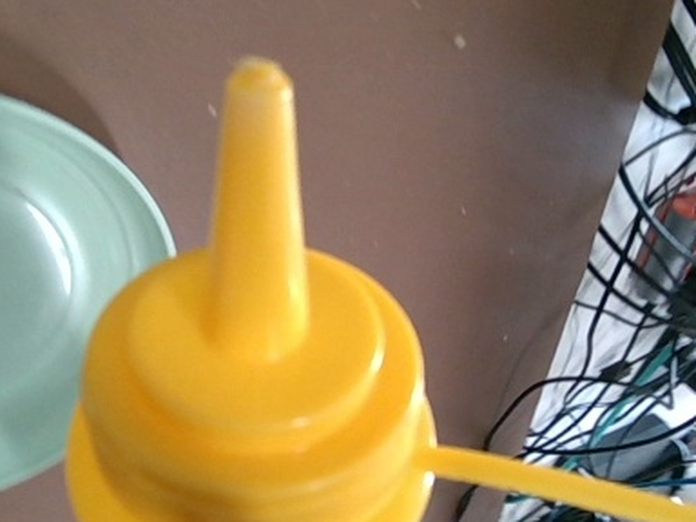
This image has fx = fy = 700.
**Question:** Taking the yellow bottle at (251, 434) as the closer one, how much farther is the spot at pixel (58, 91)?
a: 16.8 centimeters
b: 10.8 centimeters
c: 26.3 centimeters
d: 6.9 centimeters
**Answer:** a

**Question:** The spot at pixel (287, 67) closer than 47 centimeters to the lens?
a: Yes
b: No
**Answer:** a

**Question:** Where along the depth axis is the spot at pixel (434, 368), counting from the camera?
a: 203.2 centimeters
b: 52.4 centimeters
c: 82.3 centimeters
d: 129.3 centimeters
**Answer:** b

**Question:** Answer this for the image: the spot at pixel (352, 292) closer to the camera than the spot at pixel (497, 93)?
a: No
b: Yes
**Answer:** b

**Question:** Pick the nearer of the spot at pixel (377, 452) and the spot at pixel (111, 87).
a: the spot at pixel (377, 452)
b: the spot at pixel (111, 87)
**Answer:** a

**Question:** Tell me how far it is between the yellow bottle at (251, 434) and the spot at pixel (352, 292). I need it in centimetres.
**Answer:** 2.7 centimeters

